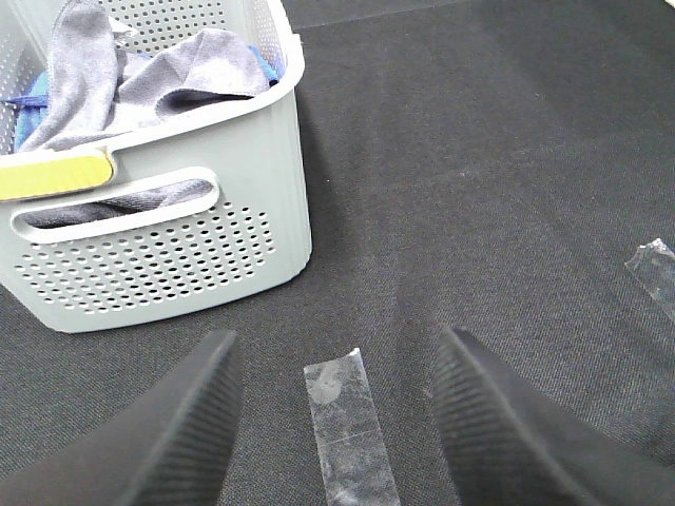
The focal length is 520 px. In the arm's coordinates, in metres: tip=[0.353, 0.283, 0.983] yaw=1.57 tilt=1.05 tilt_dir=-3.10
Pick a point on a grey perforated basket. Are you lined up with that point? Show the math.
Grey perforated basket: at (169, 247)
Spot straight below the gripper: below the picture
Offset right in the picture: about -0.120 m
Offset up in the picture: about 0.164 m
Picture right, in the arm's axes = (cos(yaw), sin(yaw)) = (cos(1.57), sin(1.57)) = (0.001, 1.000)
Picture up, in the arm's axes = (-sin(yaw), cos(yaw)) = (-1.000, 0.001)
Move = offset right * picture right + offset up * picture up = -0.120 * (0.001, 1.000) + 0.164 * (-1.000, 0.001) = (-0.164, -0.120) m
Goal = tip + move = (0.353, 0.283) + (-0.164, -0.120) = (0.189, 0.163) m
Length of the move = sqrt((-0.164)^2 + (-0.120)^2) = 0.203 m
Lined up (within 0.02 m)? 0.203 >= 0.02, so no
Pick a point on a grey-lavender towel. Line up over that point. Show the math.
Grey-lavender towel: at (158, 79)
Spot straight below the gripper: below the picture
Offset right in the picture: about -0.173 m
Offset up in the picture: about 0.369 m
Picture right, in the arm's axes = (cos(yaw), sin(yaw)) = (cos(1.57), sin(1.57)) = (0.001, 1.000)
Picture up, in the arm's axes = (-sin(yaw), cos(yaw)) = (-1.000, 0.001)
Move = offset right * picture right + offset up * picture up = -0.173 * (0.001, 1.000) + 0.369 * (-1.000, 0.001) = (-0.369, -0.173) m
Goal = tip + move = (0.353, 0.283) + (-0.369, -0.173) = (-0.016, 0.110) m
Length of the move = sqrt((-0.369)^2 + (-0.173)^2) = 0.408 m
Lined up before the move (within 0.02 m)? 0.408 >= 0.02, so no
